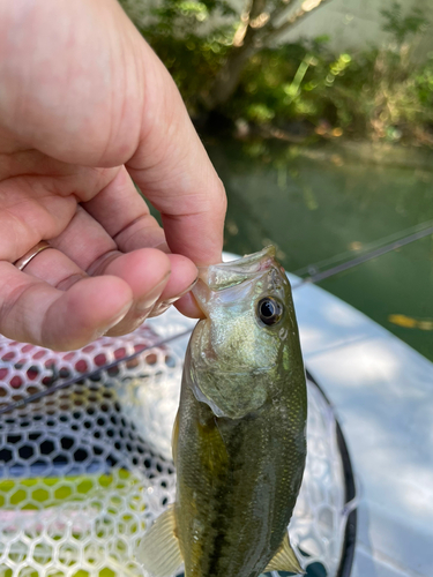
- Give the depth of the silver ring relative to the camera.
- 249 mm
